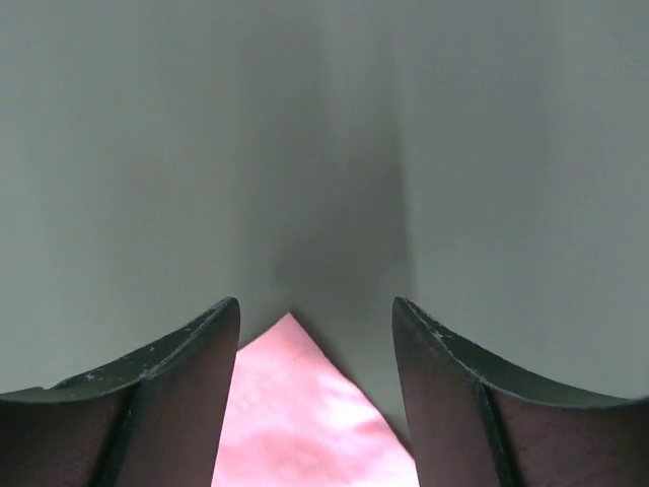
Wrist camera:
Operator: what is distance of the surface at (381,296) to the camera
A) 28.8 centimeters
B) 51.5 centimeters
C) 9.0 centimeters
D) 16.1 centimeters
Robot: D) 16.1 centimeters
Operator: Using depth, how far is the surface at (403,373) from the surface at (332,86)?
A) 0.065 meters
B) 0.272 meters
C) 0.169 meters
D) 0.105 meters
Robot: D) 0.105 meters
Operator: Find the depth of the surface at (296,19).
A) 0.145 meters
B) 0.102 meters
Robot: A) 0.145 meters
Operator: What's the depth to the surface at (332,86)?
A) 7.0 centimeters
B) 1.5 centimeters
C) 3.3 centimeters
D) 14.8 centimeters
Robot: D) 14.8 centimeters
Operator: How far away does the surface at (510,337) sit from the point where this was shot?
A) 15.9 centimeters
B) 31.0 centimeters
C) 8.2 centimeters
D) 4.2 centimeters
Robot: A) 15.9 centimeters
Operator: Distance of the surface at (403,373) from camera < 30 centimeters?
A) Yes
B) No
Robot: A) Yes
